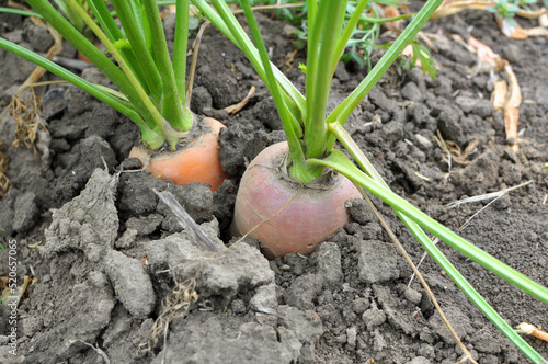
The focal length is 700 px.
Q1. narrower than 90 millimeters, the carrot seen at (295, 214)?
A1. Yes.

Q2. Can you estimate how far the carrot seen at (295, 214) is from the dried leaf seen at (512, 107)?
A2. 164 millimeters.

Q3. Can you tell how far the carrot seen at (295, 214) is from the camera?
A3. 266 millimeters.

